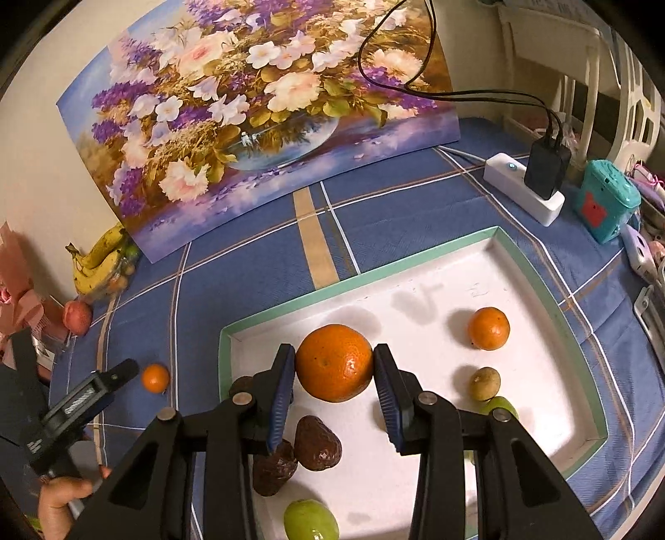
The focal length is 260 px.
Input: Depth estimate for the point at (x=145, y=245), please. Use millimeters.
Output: Approx. 366 millimetres.
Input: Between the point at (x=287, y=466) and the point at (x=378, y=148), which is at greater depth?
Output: The point at (x=378, y=148).
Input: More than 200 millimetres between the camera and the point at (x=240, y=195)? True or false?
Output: True.
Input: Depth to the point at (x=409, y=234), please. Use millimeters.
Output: Approx. 265 millimetres.
